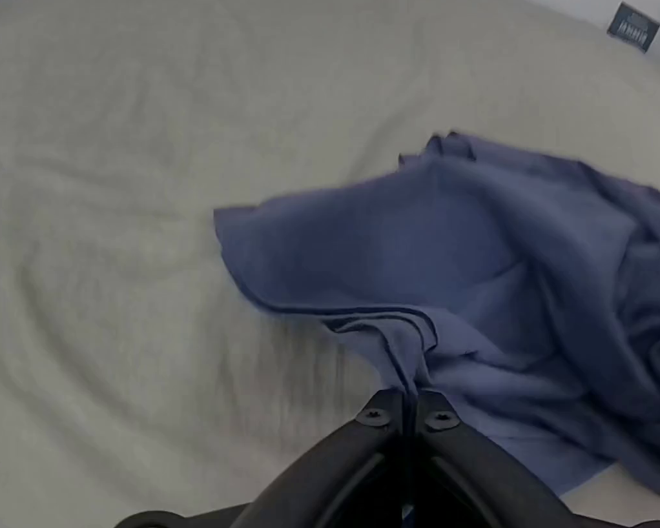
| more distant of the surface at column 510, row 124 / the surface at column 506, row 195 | The surface at column 510, row 124 |
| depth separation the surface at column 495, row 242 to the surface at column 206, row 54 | 0.13 metres |
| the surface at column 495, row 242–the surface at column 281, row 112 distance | 0.19 metres |
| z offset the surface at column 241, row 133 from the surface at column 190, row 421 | 0.10 metres |
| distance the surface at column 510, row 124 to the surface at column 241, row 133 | 0.25 metres |
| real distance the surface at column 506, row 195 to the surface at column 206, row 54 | 0.31 metres |
